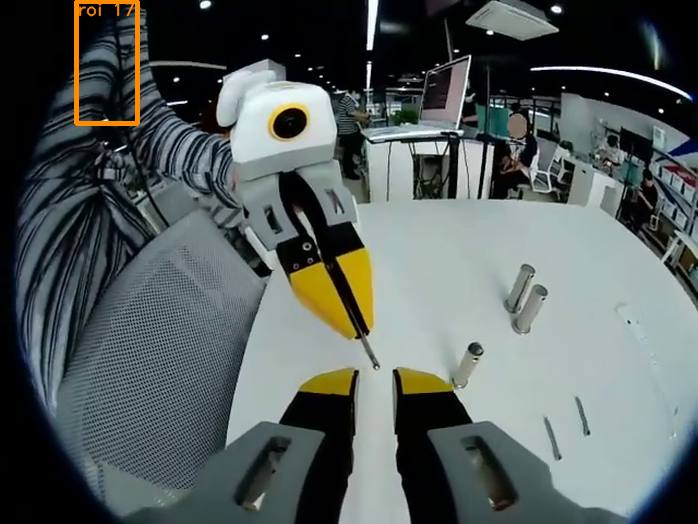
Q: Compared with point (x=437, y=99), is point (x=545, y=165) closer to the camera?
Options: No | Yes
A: No
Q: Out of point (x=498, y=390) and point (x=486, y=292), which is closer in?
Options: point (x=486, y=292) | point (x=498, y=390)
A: point (x=498, y=390)
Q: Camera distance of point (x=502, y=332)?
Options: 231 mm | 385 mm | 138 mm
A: 231 mm
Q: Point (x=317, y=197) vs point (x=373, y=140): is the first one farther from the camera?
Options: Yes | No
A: No
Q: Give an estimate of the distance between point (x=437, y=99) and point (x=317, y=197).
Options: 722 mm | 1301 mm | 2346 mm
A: 722 mm
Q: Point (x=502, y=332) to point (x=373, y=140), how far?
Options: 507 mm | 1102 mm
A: 507 mm
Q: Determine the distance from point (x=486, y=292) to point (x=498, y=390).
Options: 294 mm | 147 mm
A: 147 mm
